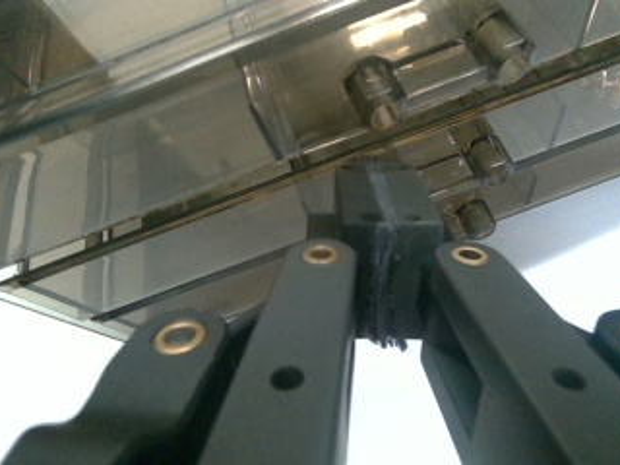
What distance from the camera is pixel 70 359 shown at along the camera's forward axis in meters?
0.17

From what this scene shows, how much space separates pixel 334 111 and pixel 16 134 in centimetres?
5.8

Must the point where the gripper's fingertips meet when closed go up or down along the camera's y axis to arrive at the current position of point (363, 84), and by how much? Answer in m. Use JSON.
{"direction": "up", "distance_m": 0.023}

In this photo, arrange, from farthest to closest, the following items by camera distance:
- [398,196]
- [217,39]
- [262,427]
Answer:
[398,196], [217,39], [262,427]

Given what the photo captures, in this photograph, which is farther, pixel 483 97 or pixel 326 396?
pixel 483 97

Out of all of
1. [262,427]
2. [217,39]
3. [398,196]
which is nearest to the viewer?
[262,427]

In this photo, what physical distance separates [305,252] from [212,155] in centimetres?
3.0

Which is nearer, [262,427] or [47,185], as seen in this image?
[262,427]

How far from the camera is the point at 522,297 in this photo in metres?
0.07

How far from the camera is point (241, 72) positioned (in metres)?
0.08

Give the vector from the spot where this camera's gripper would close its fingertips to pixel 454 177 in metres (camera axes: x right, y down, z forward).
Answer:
(0.028, -0.011, 0.011)

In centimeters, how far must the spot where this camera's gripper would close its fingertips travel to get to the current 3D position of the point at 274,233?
2.8

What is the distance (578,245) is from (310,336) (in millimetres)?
122

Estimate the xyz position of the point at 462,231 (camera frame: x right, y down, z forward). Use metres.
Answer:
(0.049, 0.000, 0.133)

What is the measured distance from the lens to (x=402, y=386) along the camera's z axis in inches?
5.29

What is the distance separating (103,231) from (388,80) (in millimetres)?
75

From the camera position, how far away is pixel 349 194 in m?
0.10

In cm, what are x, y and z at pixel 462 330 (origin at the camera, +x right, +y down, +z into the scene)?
(2.5, 1.6, 6.7)

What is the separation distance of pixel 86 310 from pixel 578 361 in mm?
128

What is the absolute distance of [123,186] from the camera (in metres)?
0.09

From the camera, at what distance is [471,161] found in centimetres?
11.2

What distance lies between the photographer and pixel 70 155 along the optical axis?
8.4cm

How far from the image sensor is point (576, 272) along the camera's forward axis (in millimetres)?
135

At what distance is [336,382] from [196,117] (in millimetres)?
56

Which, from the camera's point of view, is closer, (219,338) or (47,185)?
(219,338)

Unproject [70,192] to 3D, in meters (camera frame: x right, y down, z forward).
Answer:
(-0.050, -0.008, 0.091)

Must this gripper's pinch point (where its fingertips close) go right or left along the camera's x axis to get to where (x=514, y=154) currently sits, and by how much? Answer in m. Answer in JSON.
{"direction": "right", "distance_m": 0.047}
